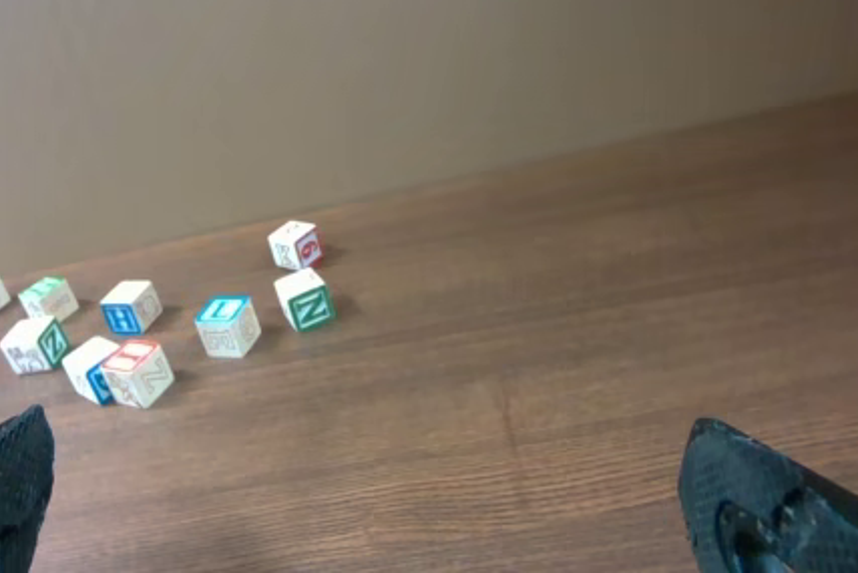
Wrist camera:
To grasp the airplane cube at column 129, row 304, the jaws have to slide left.
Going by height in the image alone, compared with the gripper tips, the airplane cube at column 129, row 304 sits higher.
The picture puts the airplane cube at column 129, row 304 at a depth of 488 mm.
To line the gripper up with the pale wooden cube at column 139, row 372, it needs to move 146 mm to the left.
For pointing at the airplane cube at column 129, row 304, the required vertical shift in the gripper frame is down.
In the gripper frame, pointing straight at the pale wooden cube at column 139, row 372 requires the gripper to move down.
